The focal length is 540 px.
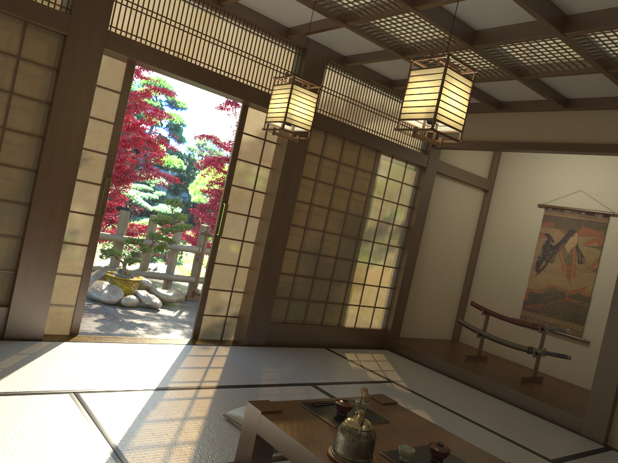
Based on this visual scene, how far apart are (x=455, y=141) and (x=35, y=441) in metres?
2.43

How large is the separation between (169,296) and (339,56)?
348cm

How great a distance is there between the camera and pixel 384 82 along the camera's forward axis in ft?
18.9

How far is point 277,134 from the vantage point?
3402mm

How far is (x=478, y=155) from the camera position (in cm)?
707

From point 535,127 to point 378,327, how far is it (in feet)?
9.24

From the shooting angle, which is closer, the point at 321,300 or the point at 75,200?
the point at 75,200

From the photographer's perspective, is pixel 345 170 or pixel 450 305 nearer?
pixel 345 170

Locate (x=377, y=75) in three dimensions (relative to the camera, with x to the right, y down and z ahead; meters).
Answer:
(0.73, -1.66, 5.67)

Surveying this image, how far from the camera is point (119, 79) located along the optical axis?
13.9 feet

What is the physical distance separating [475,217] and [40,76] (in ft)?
18.0

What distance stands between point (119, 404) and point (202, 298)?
1.89 m

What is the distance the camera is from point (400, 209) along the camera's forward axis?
249 inches

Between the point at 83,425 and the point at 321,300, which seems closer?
the point at 83,425

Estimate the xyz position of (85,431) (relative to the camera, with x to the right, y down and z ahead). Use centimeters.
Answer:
(-114, 102, 273)

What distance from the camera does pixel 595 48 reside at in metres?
3.85

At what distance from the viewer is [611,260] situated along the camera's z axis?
5.98m

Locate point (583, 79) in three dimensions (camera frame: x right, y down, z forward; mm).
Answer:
(2352, -1307, 4589)

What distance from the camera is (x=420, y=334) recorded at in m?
6.89

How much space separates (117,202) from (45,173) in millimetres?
4311

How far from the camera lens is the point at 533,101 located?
544 cm

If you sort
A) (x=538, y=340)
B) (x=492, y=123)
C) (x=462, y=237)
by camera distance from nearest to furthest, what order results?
1. (x=492, y=123)
2. (x=538, y=340)
3. (x=462, y=237)

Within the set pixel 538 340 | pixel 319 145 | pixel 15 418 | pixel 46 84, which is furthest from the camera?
pixel 538 340
